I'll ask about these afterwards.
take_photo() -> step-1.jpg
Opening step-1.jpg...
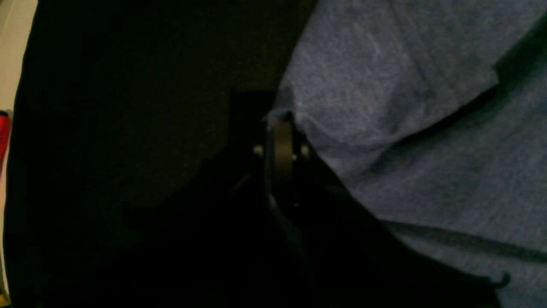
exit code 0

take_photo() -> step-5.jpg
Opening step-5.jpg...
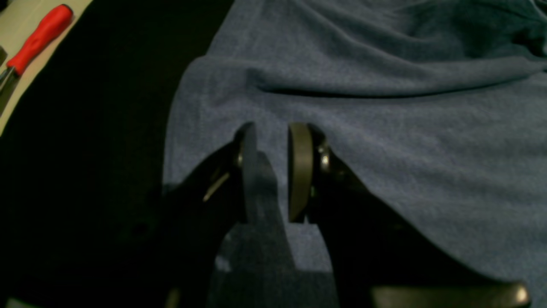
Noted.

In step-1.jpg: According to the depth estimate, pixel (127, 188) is 14.4 centimeters from the camera.
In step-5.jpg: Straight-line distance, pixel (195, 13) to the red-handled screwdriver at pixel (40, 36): 14.2 centimeters.
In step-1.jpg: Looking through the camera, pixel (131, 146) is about 14.7 centimeters away.
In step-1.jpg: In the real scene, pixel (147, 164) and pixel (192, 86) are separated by 5.6 centimeters, point to point.
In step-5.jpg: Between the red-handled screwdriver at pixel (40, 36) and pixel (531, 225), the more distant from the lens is the red-handled screwdriver at pixel (40, 36).
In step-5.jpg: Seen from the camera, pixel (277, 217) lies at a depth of 14.4 centimeters.
